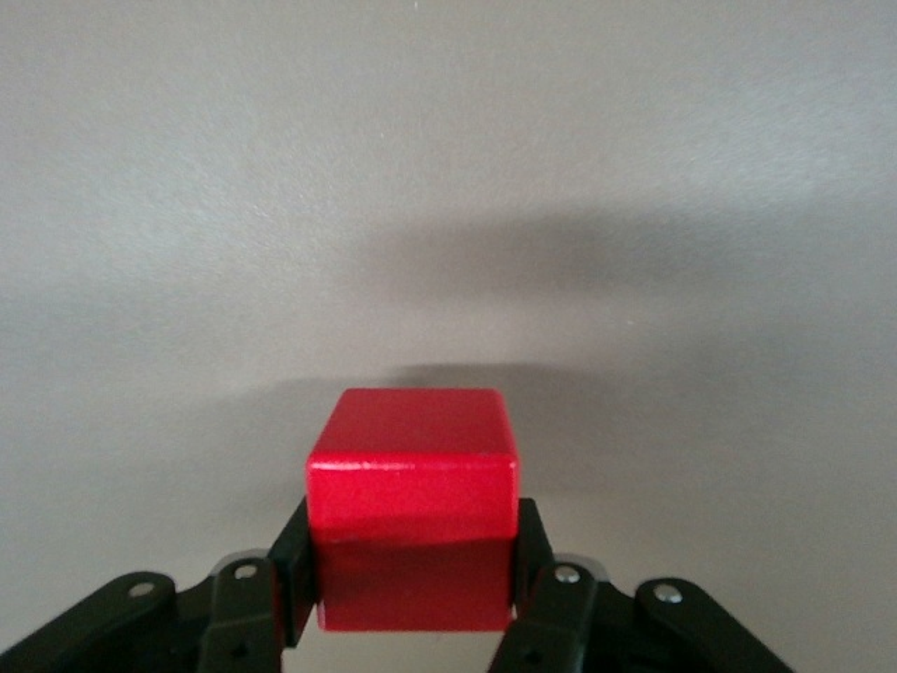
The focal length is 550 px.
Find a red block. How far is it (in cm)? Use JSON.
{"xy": [412, 477], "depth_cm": 13.2}
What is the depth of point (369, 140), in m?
0.20
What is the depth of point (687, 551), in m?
0.23
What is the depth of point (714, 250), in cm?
20.9
